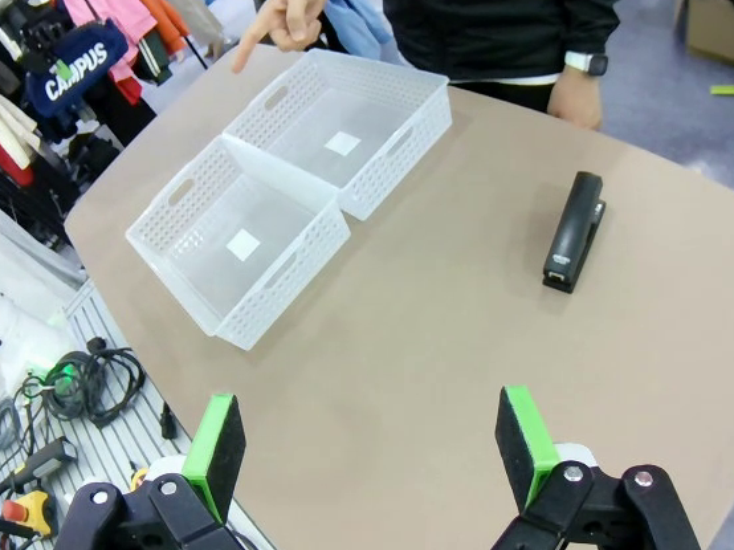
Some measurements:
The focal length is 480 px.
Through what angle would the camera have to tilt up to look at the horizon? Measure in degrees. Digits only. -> 53
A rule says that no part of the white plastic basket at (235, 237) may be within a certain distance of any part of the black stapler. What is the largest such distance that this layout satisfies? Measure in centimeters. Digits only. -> 23.3
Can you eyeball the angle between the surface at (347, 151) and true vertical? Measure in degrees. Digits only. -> 88
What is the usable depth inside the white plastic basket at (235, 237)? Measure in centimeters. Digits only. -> 7.2
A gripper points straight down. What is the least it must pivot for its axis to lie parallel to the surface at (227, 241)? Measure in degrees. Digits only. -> 89
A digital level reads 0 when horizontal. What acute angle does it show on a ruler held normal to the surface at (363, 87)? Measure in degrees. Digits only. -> 14
